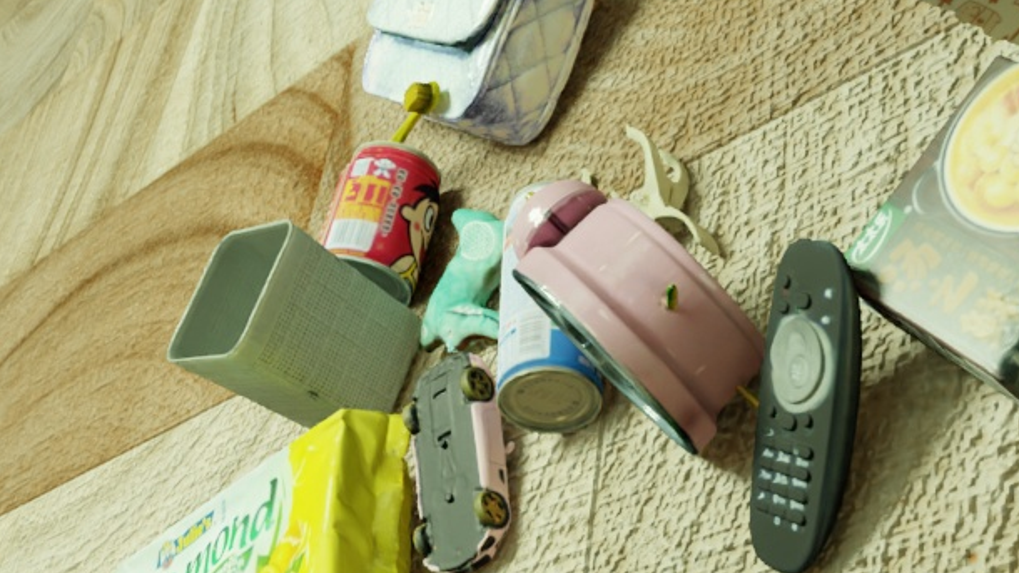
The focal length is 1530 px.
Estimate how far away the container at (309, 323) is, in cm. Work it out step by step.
Edges: (198, 281), (407, 380)
Actual span: about 13.8 cm
Span in pixels = sqrt((407 - 198)^2 + (380 - 281)^2) = 231 px
Distance = focal length * actual span / span in pixels = 1530 * 13.8 / 231 = 91.4 cm
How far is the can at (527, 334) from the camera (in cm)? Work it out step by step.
Edges: (512, 197), (578, 430)
Actual span: about 12.7 cm
Span in pixels = sqrt((578 - 512)^2 + (430 - 197)^2) = 242 px
Distance = focal length * actual span / span in pixels = 1530 * 12.7 / 242 = 80.3 cm
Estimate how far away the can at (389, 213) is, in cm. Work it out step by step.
Edges: (410, 149), (370, 278)
Actual span: about 8.6 cm
Span in pixels = sqrt((410 - 370)^2 + (278 - 149)^2) = 135 px
Distance = focal length * actual span / span in pixels = 1530 * 8.6 / 135 = 97.5 cm
